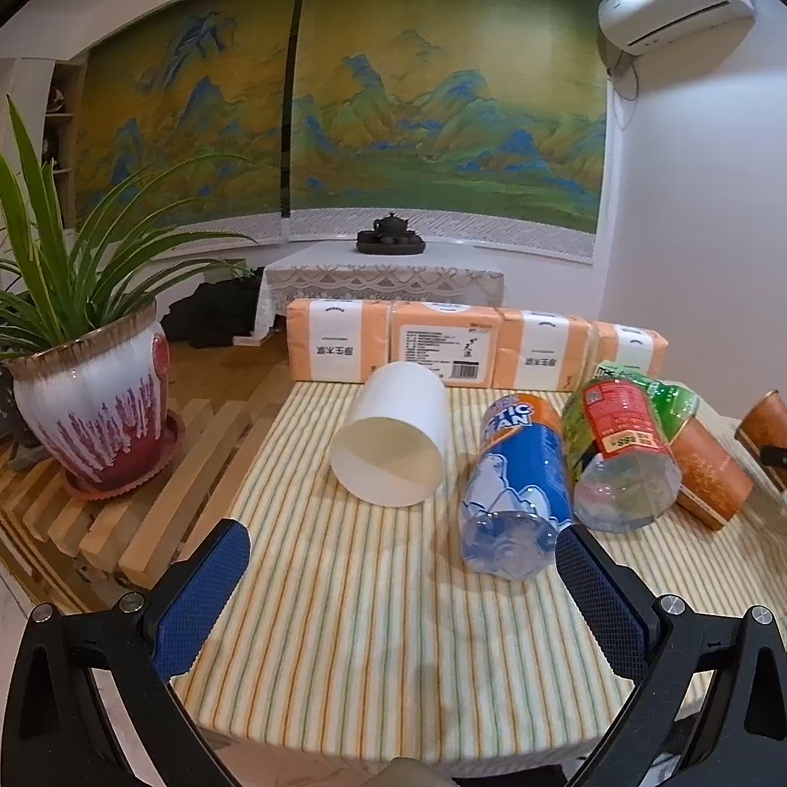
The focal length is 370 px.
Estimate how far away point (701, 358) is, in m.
0.97
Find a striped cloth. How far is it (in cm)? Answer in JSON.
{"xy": [359, 643], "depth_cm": 17.0}
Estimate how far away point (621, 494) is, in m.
0.22
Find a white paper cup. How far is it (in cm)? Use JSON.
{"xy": [389, 444], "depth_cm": 23.4}
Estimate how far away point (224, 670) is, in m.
0.14
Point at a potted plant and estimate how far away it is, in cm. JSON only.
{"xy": [86, 351], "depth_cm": 19.0}
